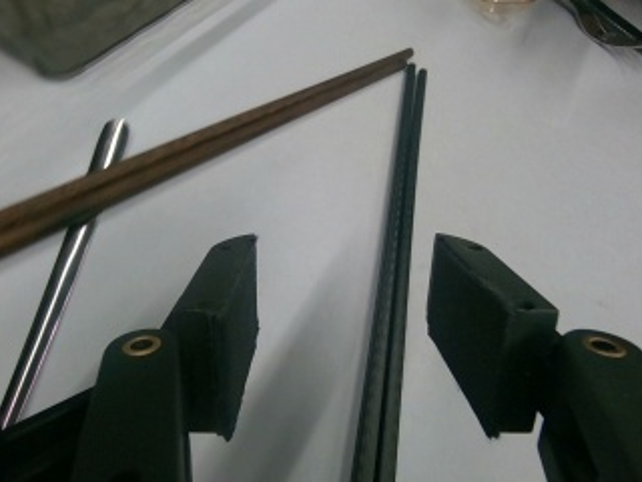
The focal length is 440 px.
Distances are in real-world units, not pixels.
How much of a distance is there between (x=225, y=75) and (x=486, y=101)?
0.135 meters

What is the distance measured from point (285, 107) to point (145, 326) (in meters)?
0.114

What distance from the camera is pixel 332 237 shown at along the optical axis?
0.167 meters

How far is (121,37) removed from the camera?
19.1cm

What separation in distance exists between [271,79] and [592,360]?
18.1 centimetres

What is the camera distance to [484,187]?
198 millimetres

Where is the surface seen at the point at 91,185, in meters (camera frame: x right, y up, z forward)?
(-0.083, 0.020, 0.153)

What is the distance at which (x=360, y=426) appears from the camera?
0.134 meters

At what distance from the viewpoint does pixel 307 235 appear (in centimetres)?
16.5

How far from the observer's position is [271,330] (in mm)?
143

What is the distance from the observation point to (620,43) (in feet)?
0.911

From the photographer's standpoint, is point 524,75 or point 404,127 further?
point 524,75

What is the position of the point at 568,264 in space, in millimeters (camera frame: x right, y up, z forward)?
(104, -10, 185)

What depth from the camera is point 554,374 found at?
70 mm

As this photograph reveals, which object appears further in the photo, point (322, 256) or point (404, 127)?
point (404, 127)

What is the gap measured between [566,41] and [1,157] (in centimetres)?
31.7

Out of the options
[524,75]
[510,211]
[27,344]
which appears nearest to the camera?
[27,344]
